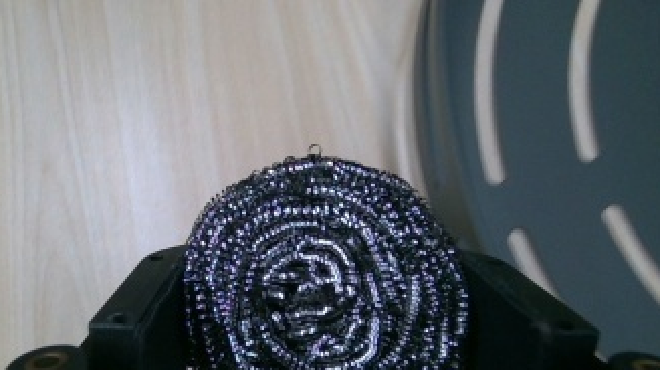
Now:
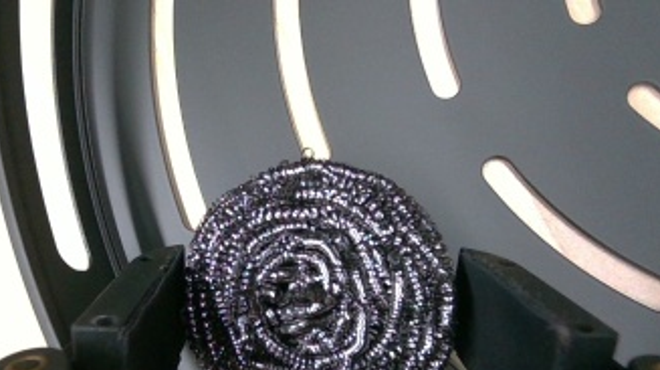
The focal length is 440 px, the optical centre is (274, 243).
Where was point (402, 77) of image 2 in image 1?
[655, 114]
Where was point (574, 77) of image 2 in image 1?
out of view
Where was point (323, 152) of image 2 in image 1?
[593, 150]
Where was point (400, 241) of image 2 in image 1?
moved
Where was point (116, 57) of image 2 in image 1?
[450, 48]
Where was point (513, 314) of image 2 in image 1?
on the gripper
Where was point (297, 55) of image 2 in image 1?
[584, 82]
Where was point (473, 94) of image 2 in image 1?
out of view
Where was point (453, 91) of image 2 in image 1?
out of view
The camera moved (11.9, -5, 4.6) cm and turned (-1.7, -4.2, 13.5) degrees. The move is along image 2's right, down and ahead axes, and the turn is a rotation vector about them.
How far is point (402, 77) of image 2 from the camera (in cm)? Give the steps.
Same point in image 1: (655, 114)
Lens distortion: small
Without the rotation = (655, 114) rotated by (1.7, 4.2, -13.5) degrees = (674, -6)
Parallax in x = 674 - 402 = 272 px
Pixels from centre = 674 - 274 = 400 px
Depth = (focal length * move right - pixels from centre * move ahead) / parallax = (440 * 11.9 - 400 * 4.6) / 272 = (5236 - 1840) / 272 = 3396 / 272 = 12.5 cm
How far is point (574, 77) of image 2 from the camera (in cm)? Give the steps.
Same point in image 1: out of view, so can't triangulate
Estimated depth ≈ 11.5 cm
